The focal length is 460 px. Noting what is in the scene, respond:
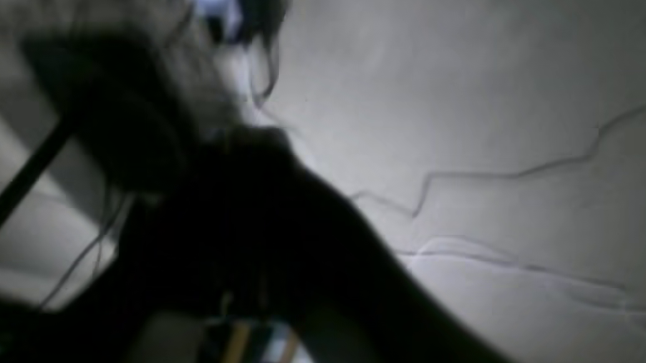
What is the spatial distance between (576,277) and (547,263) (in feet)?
0.051

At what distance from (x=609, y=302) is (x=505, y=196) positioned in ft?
0.275

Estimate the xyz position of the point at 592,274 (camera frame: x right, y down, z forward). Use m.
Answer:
(0.123, 0.043, 0.232)

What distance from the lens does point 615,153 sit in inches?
7.41

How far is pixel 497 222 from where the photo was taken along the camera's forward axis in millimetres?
223

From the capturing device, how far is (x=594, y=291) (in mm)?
239

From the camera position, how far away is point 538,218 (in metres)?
0.217

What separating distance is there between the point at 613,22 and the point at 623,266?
0.389ft

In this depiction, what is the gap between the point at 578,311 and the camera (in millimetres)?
251

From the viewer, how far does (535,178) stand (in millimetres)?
203

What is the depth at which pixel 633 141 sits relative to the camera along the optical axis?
0.603ft

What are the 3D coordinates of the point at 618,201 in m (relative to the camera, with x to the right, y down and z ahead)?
(0.117, 0.008, 0.203)

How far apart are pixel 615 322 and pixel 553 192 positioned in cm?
9.4

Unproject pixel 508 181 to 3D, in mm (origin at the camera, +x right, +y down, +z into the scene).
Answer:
(76, 0, 206)

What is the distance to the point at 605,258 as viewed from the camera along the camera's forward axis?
225 mm

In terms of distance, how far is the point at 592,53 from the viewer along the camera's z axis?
0.164 metres
